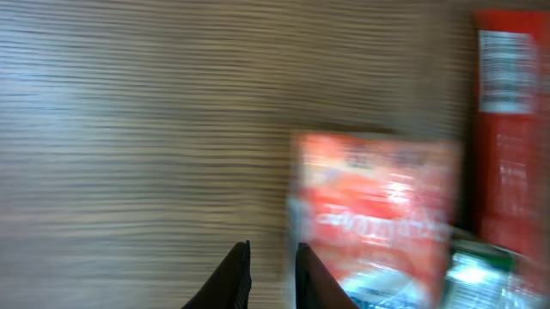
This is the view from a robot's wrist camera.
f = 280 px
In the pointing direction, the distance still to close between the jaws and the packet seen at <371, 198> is 1.7 cm.
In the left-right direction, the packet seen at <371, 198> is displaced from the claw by 3.8 cm right.
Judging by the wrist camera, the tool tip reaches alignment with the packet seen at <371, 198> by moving up.
